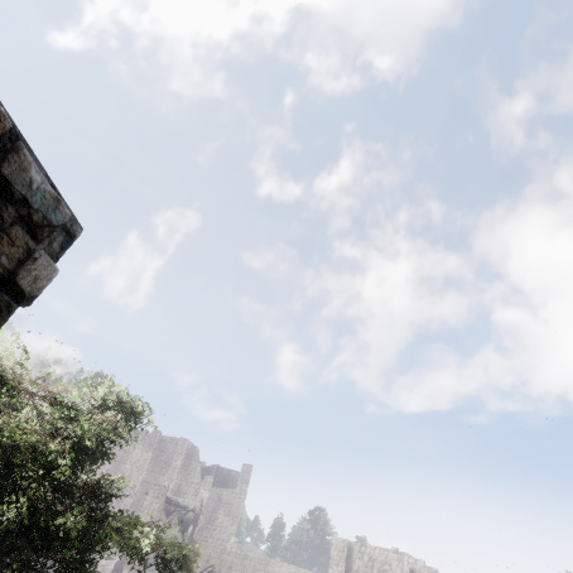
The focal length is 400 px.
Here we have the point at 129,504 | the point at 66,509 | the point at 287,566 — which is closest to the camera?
the point at 66,509

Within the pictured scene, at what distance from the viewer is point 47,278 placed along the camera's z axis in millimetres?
2430

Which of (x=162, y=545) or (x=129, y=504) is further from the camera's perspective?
(x=129, y=504)

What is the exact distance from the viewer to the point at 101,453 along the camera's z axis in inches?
326

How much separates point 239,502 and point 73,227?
60.4 meters

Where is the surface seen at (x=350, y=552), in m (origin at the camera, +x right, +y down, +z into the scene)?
(5.44, 22.51, 33.79)

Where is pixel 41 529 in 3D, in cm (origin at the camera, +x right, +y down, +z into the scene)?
(-407, 405, 673)

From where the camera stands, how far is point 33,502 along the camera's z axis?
6.91 meters

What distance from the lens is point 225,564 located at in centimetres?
3405

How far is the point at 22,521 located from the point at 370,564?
34.6m

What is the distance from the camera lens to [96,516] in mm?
6720

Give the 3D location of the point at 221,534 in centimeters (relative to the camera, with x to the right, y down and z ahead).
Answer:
(-841, 3250, 5258)

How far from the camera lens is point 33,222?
2372 mm

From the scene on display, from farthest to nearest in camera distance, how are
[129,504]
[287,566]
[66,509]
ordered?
[129,504] → [287,566] → [66,509]

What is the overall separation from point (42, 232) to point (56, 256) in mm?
175

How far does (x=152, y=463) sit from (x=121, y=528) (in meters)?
56.0

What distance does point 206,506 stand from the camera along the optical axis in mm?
54365

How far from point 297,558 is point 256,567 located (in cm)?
3823

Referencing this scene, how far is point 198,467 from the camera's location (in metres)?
57.3

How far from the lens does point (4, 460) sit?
5.95 metres

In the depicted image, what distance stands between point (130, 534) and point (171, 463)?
5606 cm
